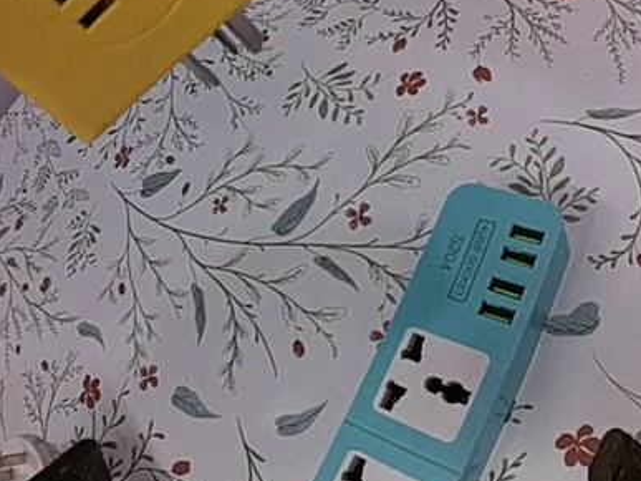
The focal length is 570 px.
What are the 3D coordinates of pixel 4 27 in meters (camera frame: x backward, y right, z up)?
(-0.081, -0.055, 0.035)

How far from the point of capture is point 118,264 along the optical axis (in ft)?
1.096

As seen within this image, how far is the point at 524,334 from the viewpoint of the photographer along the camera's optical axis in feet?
0.612

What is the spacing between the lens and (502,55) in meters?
0.271

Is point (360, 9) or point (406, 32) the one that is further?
point (360, 9)

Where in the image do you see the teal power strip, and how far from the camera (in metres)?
[449,387], 0.188 metres

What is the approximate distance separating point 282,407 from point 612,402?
139 millimetres

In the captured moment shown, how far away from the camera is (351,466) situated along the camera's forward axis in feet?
0.630

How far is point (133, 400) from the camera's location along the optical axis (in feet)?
0.939

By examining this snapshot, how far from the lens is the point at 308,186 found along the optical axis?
0.958 ft

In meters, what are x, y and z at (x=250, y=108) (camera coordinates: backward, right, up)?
(-0.338, -0.043, 0.080)

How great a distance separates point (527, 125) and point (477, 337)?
11.3cm

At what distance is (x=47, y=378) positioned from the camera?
0.323 m

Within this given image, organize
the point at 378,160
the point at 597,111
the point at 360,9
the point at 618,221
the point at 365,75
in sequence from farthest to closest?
the point at 360,9, the point at 365,75, the point at 378,160, the point at 597,111, the point at 618,221

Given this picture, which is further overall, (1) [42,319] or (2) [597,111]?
(1) [42,319]

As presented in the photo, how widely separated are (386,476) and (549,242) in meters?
0.101

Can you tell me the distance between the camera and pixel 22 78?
0.088m

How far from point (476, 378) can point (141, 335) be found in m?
0.191
